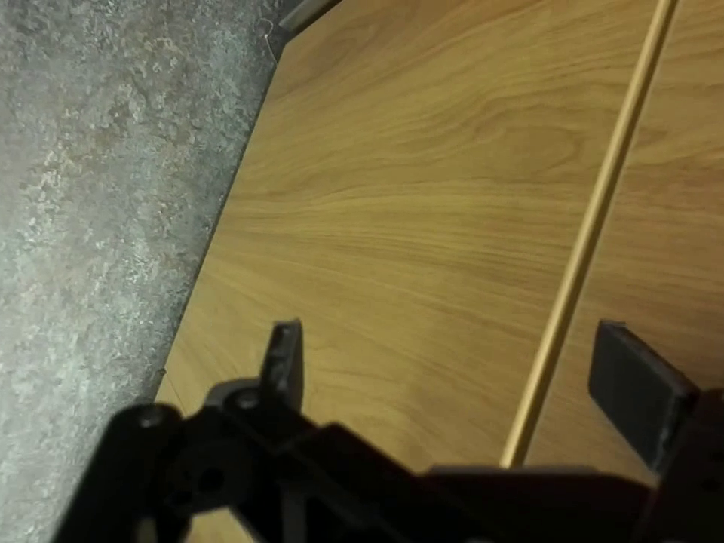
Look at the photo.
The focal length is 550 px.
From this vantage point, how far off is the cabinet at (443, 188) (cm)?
31.7 cm

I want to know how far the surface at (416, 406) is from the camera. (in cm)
27.0 cm

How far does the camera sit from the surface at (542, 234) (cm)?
24.3 cm

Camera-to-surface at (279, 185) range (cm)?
54.8 cm

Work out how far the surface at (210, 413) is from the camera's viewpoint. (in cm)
11.7 cm

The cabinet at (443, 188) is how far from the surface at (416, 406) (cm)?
12.3 cm

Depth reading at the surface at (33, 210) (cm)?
68.9 cm

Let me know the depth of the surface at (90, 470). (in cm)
9.2 cm

